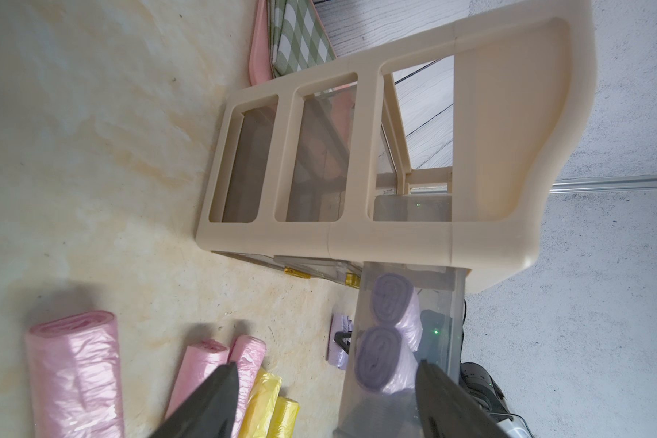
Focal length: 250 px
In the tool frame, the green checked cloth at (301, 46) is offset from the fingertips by 27 mm left, 152 mm up and 381 mm forward.
